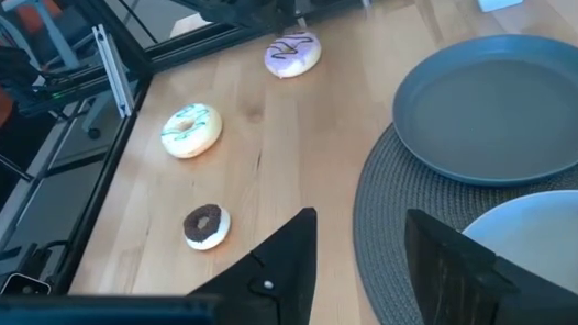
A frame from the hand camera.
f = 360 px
How wide is the pink donut at column 292, row 54, so I know how far to open the claw? Use a full sentence.
Edge to edge, the pink donut at column 292, row 54 spans 8 cm.
Which has the lower depth value, the pink donut at column 292, row 54 or the chocolate donut at column 208, row 221? Use a full sentence.
From the camera's viewpoint, the closer of the pink donut at column 292, row 54 and the chocolate donut at column 208, row 221 is the chocolate donut.
I'm about to grab the chocolate donut at column 208, row 221. How wide is it? Use a full sentence.
For the chocolate donut at column 208, row 221, the width is 5 cm.
need distance the grey plate at column 508, row 105 to the pink donut at column 292, row 54
Use a full sentence.
The 3D distance between the grey plate at column 508, row 105 and the pink donut at column 292, row 54 comes to 29 cm.
